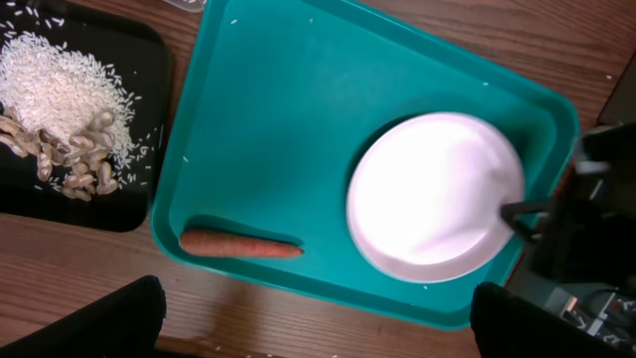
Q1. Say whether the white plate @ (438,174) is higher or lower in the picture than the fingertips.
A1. higher

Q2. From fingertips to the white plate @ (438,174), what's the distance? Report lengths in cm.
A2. 30 centimeters

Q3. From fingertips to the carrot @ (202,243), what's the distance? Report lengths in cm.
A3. 26 centimeters

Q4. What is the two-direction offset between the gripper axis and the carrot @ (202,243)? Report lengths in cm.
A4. left 12 centimeters / down 13 centimeters

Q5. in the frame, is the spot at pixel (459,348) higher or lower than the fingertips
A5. lower

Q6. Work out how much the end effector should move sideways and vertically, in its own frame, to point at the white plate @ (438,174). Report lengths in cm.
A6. right 13 centimeters / down 8 centimeters

